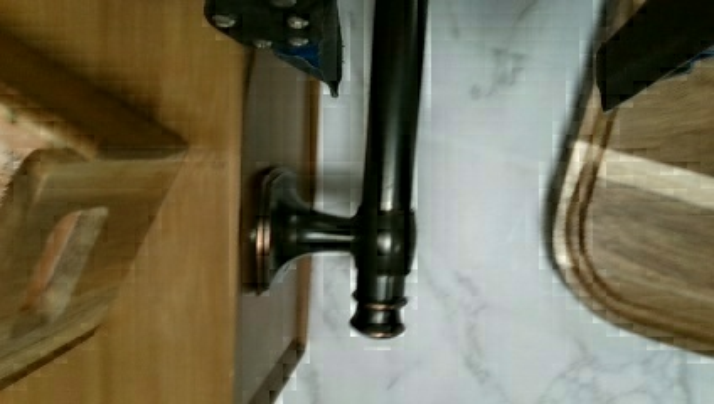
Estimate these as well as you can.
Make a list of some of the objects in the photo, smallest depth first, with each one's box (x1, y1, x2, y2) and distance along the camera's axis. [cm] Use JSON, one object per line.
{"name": "dark bronze bar handle", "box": [253, 0, 428, 338], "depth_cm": 20.9}
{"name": "wooden cutting board", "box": [552, 61, 714, 354], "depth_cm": 26.3}

